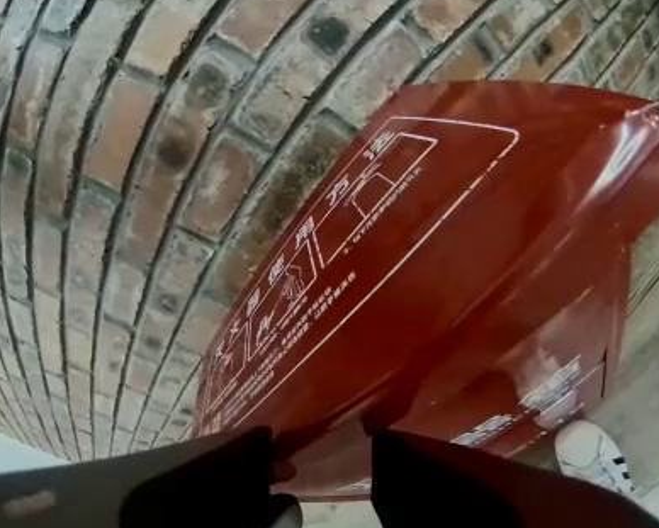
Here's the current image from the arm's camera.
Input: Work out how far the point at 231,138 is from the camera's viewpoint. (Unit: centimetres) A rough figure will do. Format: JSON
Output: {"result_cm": 23}
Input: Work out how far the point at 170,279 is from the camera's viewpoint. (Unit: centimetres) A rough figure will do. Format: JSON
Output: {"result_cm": 29}
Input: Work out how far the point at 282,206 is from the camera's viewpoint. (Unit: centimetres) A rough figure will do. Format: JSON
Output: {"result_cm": 27}
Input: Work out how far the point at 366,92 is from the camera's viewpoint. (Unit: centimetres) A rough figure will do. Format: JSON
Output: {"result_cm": 23}
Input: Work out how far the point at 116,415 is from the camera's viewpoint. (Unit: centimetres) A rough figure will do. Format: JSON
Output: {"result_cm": 42}
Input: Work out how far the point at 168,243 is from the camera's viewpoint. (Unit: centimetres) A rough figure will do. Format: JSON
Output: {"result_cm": 27}
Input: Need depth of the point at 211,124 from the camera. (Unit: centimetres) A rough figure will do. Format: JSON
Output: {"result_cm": 22}
